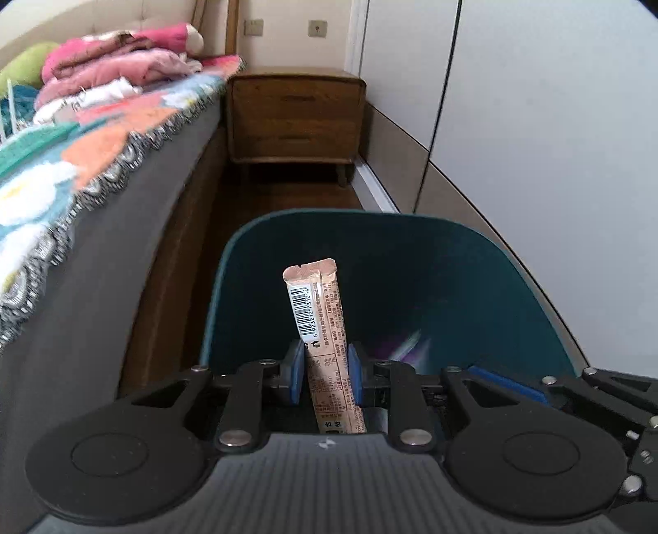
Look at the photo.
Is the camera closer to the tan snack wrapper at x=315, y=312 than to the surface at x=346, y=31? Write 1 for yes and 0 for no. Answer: 1
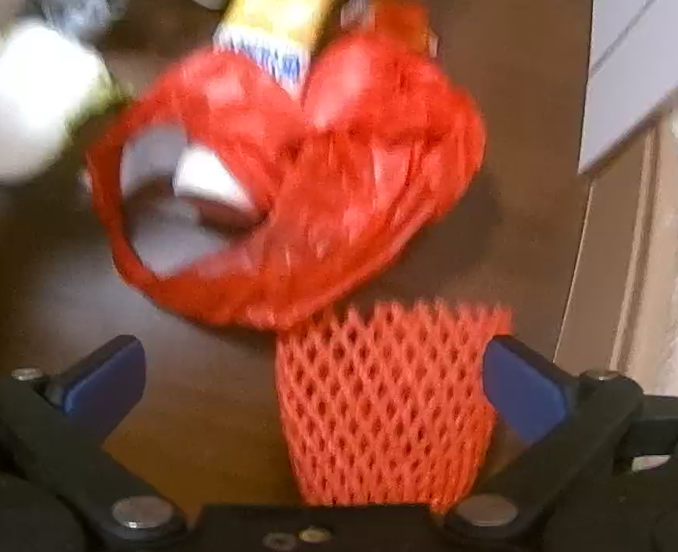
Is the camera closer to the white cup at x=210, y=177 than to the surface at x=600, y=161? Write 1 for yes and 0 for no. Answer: 1
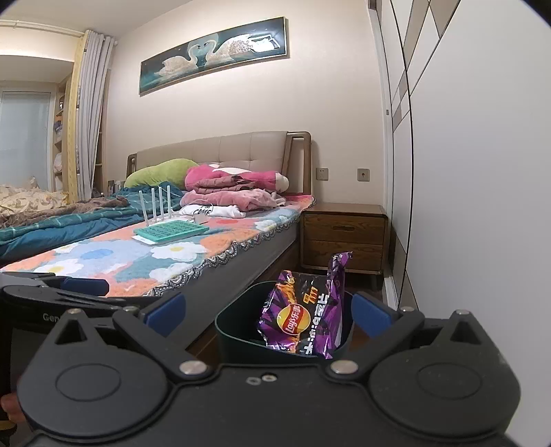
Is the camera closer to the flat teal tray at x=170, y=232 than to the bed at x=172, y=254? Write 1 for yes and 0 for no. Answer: 0
